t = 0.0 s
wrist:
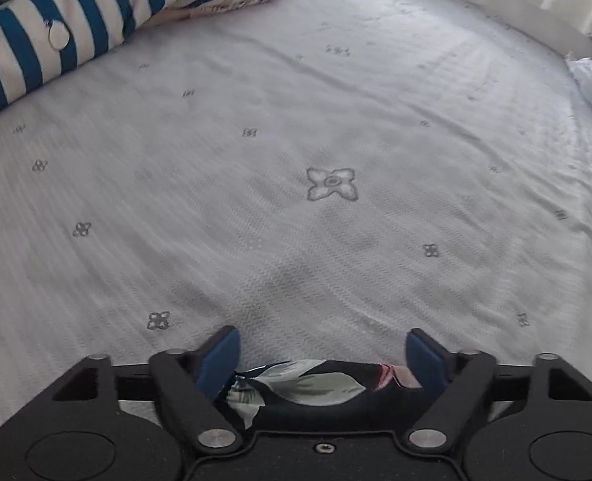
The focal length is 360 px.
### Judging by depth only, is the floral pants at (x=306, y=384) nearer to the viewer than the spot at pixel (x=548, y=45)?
Yes

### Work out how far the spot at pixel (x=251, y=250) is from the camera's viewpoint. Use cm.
~20.7 centimetres

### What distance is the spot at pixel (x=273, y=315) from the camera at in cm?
~18.4 centimetres

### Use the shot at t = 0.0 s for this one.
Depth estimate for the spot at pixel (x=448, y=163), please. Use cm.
~29.7 centimetres

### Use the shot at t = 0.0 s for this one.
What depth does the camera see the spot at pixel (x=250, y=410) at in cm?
~13.0 centimetres

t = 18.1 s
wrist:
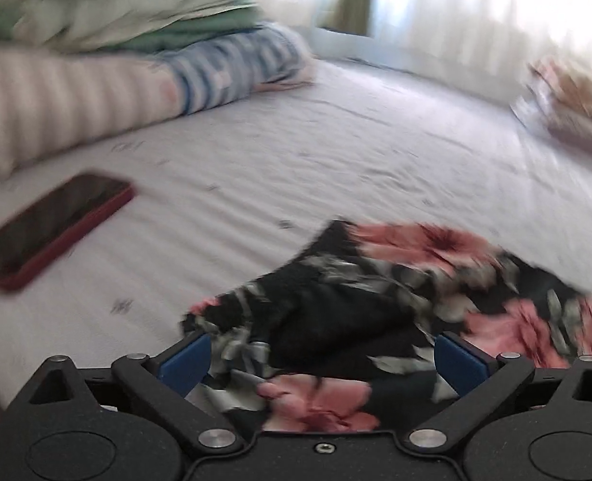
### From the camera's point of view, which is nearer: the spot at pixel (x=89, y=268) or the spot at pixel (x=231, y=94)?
The spot at pixel (x=89, y=268)

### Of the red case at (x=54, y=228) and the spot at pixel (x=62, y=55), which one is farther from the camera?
The spot at pixel (x=62, y=55)

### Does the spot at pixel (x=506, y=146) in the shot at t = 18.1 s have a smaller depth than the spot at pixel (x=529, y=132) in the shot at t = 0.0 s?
No

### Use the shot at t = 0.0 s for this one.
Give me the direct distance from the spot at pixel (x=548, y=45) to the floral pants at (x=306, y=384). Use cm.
~137.9 centimetres

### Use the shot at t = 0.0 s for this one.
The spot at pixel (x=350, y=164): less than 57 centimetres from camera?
Yes

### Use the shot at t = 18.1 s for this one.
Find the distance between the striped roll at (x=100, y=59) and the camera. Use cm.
~39.7 centimetres

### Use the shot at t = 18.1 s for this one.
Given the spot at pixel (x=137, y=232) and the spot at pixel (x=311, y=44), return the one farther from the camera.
The spot at pixel (x=311, y=44)

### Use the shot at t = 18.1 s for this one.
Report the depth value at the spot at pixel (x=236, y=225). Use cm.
~30.1 centimetres

